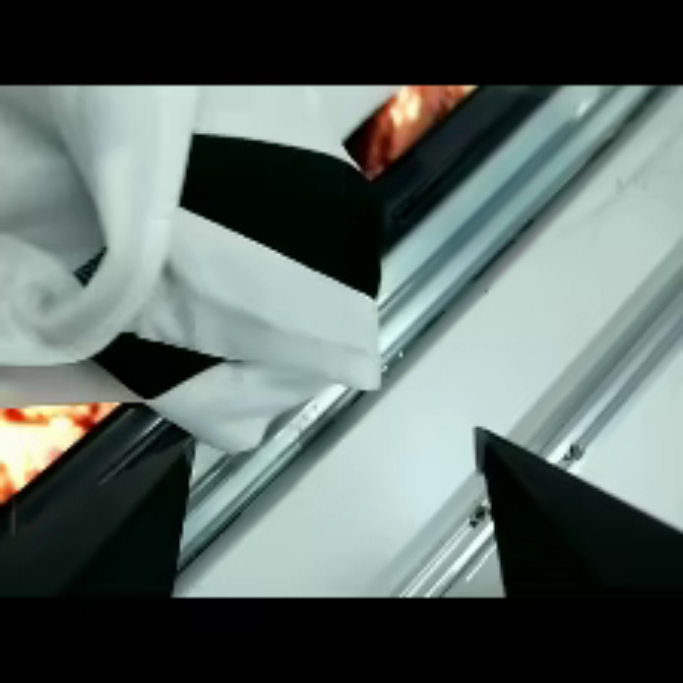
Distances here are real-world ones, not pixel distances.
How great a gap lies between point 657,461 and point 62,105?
0.334 metres

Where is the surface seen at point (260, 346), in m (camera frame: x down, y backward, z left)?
(-0.003, -0.270, 0.021)

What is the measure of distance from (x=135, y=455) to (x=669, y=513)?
28.7 centimetres

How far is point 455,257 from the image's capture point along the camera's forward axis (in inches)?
13.12

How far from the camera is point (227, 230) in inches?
10.22

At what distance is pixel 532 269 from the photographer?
349 millimetres

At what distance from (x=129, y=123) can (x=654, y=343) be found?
284 mm

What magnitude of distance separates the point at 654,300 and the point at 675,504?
113 millimetres

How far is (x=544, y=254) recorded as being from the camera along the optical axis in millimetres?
351

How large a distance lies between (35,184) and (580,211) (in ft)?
0.819

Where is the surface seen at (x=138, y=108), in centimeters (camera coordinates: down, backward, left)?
(-7.8, -23.4, 5.7)

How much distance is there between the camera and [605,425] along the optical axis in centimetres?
36.7

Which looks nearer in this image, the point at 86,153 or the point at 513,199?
the point at 86,153

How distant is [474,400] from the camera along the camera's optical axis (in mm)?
340

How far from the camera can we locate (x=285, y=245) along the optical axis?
0.893 feet

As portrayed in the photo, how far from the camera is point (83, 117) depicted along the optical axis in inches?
9.22

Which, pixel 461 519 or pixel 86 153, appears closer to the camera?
pixel 86 153

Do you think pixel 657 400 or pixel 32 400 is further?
pixel 657 400

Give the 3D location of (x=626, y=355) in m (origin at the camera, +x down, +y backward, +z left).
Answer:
(0.001, -0.371, -0.156)

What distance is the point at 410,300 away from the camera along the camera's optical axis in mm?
326

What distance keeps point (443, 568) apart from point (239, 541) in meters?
0.098
